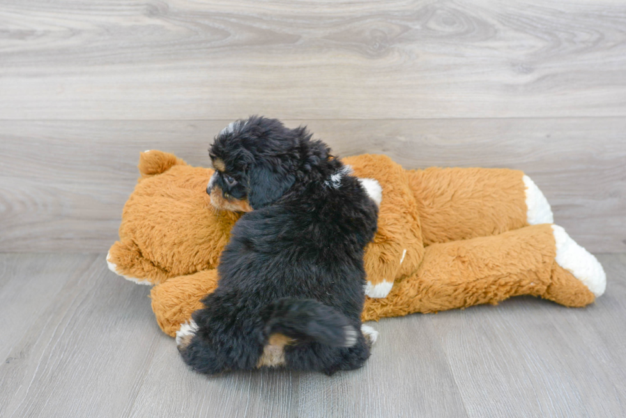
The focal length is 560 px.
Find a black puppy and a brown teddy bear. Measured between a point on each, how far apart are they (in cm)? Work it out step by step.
Black puppy: pixel (283, 256), depth ≈ 64.1 cm
Brown teddy bear: pixel (402, 258), depth ≈ 75.2 cm
Difference in the image plane ≈ 15.3 cm
Depth difference = 75.2 − 64.1 = 11.1 cm
Distance = √(difference in the image plane² + depth difference²) = √(15.3² + 11.1²) = 18.9 cm
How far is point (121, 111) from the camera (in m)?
0.858
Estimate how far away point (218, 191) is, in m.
0.683
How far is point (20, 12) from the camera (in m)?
0.815
